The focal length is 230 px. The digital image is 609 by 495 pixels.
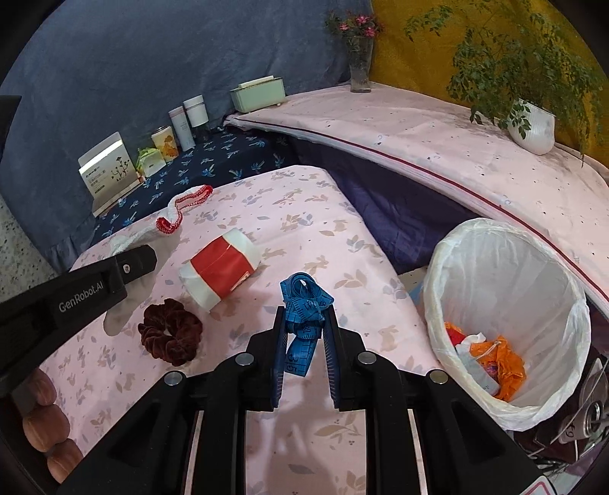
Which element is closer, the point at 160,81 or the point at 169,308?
the point at 169,308

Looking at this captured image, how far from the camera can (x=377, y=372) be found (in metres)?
0.070

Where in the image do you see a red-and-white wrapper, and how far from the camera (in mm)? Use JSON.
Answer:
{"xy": [221, 267], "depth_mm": 238}

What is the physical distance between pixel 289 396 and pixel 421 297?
6.18 inches

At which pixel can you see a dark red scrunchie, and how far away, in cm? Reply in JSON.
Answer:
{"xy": [171, 335], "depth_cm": 21.6}

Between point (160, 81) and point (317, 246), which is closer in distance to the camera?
point (317, 246)

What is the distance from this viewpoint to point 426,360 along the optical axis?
0.561ft

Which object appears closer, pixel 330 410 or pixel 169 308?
pixel 330 410

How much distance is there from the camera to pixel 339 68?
92.0 centimetres

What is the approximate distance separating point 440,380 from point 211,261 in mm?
239

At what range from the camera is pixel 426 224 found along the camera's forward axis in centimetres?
58.4

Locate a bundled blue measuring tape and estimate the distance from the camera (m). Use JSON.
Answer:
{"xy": [305, 301], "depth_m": 0.115}

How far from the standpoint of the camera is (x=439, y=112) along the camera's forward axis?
552 millimetres

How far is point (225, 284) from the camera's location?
0.757 ft

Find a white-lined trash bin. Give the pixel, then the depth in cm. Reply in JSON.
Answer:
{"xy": [506, 244], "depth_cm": 25.0}

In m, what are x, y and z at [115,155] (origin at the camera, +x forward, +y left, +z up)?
(0.618, 0.726, 0.385)

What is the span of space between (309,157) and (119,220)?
2.145 ft

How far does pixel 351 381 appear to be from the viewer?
2.80 inches

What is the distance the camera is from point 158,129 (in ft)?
2.288

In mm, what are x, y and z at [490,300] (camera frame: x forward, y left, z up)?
(313, -322, -78)

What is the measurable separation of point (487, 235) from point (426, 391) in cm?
29.8
